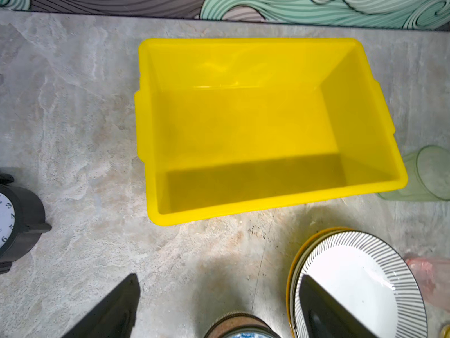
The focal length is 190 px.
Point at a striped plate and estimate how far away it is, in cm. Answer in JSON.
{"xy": [356, 266], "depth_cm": 31.8}
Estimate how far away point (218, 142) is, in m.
0.345
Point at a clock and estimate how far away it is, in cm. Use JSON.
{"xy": [0, 224], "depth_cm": 25.5}
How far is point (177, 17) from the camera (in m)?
0.425
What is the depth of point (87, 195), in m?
0.304
